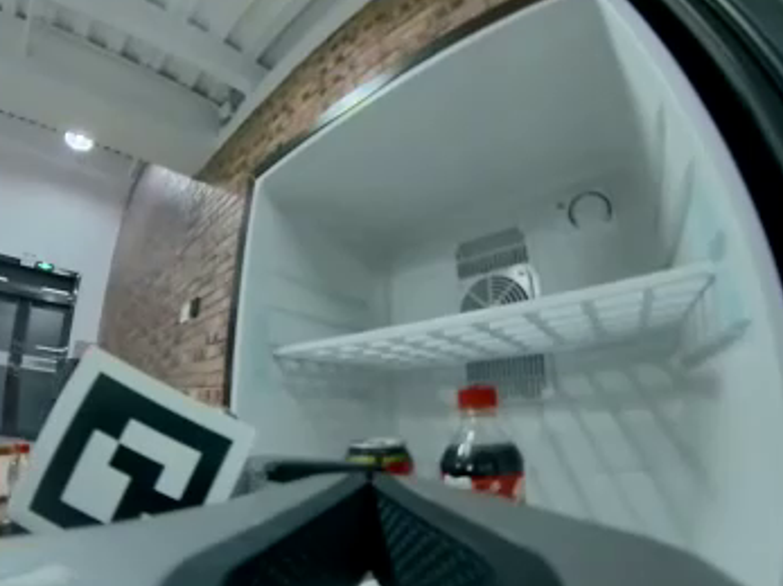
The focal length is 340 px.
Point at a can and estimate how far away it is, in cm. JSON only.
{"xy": [391, 456], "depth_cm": 27.5}
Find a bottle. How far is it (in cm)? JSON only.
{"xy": [481, 460], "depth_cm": 21.1}
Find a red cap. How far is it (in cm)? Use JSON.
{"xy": [481, 397], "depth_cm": 23.4}
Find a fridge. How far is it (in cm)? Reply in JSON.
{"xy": [596, 156], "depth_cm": 28.2}
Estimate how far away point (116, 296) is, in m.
3.753
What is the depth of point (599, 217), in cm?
31.3
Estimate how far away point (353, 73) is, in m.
1.028
